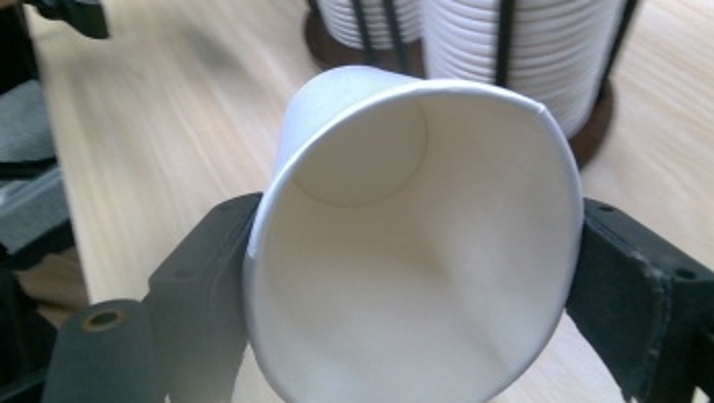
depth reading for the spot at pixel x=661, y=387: 7 centimetres
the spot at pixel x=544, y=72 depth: 16 centimetres
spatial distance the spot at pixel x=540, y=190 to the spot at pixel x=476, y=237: 3 centimetres
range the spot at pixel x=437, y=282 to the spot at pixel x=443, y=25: 9 centimetres
